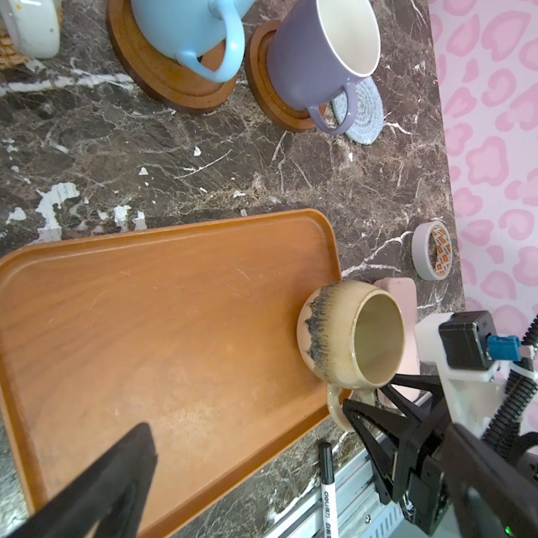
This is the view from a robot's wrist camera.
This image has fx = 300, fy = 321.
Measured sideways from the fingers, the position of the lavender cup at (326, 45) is 3.0 cm to the right.
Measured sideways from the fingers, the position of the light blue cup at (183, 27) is 7.8 cm to the left.
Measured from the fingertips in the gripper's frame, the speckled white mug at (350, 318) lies 5.0 cm to the right, 6.7 cm down and 15.5 cm forward.
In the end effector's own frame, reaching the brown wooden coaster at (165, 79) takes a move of 10.7 cm to the left, 10.7 cm up and 23.5 cm forward.
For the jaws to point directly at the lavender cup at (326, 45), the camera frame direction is up.
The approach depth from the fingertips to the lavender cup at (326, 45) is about 25.0 cm.
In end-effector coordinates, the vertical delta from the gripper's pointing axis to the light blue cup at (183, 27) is 13.6 cm up.
